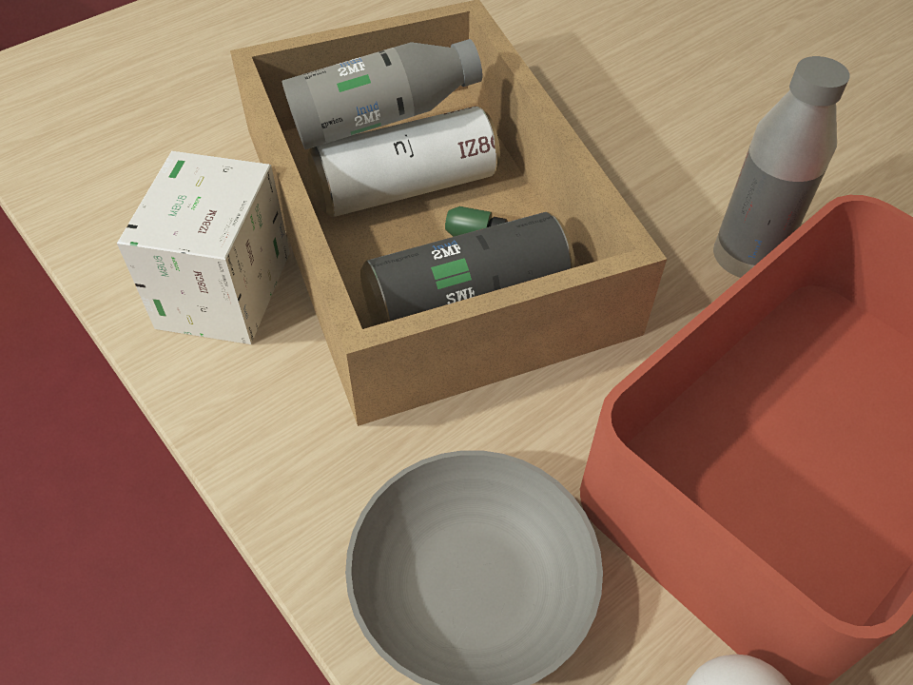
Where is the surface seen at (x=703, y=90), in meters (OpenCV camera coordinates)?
(0.212, -0.216, 0.732)

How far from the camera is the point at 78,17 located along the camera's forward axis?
7.346 feet

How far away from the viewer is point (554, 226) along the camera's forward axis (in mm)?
552

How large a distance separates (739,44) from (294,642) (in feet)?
3.28

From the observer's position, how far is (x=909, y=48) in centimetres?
77.3

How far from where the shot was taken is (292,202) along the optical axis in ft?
1.76

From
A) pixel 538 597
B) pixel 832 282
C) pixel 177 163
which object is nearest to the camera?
pixel 538 597

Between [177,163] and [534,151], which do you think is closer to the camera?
[177,163]

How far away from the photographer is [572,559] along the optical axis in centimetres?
45.6

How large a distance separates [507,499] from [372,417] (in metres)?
0.10

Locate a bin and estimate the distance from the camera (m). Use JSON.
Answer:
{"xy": [779, 449], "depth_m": 0.515}

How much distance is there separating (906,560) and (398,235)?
0.38 meters

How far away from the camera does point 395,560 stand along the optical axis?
46.4cm

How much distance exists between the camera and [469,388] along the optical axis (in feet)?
1.77

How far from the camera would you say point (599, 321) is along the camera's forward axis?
1.758 ft

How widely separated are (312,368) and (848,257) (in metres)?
0.36

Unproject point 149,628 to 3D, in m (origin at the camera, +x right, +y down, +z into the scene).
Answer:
(-0.459, 0.428, 1.274)

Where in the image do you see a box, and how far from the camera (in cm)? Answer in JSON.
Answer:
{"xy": [207, 246], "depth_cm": 50.1}

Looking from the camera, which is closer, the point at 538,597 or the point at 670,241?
the point at 538,597
